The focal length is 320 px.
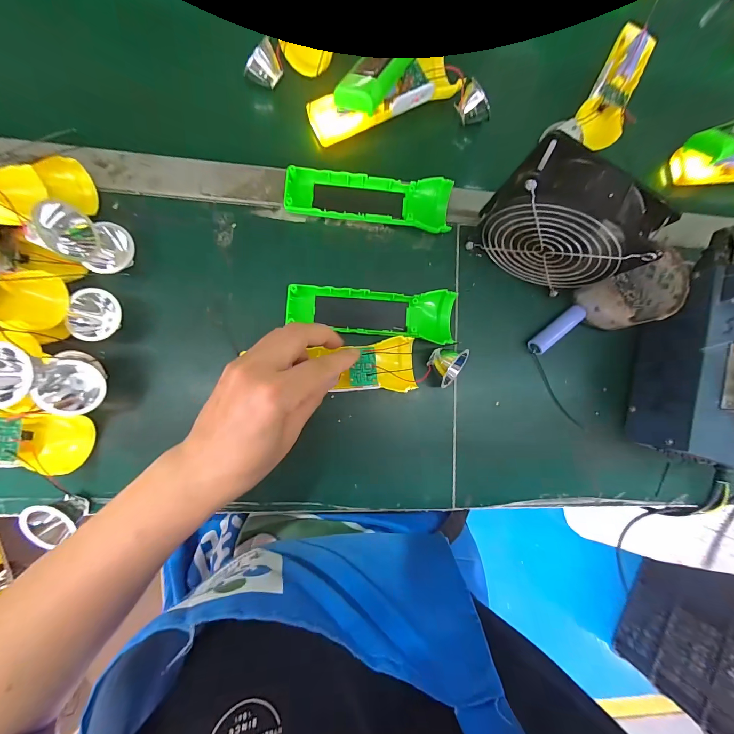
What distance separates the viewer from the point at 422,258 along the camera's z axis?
331 mm

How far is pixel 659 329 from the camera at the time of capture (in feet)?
1.08

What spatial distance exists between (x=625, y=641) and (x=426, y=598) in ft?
4.67

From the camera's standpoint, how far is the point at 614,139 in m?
0.35

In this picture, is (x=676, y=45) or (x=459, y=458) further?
(x=676, y=45)

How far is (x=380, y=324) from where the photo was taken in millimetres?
387

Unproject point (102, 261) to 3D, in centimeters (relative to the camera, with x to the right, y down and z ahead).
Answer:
(-23.5, -9.4, 28.2)

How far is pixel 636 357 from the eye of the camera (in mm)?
347

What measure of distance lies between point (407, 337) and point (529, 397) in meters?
0.15

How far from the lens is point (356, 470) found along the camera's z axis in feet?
1.02

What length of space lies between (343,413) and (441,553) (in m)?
0.15

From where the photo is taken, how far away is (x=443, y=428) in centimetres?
32.7

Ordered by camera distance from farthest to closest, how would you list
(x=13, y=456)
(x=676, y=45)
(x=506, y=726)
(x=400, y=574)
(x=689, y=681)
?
(x=689, y=681) → (x=676, y=45) → (x=13, y=456) → (x=400, y=574) → (x=506, y=726)

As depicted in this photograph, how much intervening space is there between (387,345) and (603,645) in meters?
1.45

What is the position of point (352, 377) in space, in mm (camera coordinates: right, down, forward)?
(-14, 10, 292)

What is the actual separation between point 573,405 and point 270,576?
336mm

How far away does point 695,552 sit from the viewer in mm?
767

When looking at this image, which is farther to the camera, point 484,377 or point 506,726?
point 484,377

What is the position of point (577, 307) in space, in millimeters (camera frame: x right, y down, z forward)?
(222, -63, 334)

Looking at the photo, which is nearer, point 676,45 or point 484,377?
point 484,377

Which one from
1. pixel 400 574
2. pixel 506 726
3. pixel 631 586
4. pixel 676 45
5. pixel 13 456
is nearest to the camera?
pixel 506 726

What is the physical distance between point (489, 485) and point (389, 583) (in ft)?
0.53

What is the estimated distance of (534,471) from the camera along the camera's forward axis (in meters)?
0.34
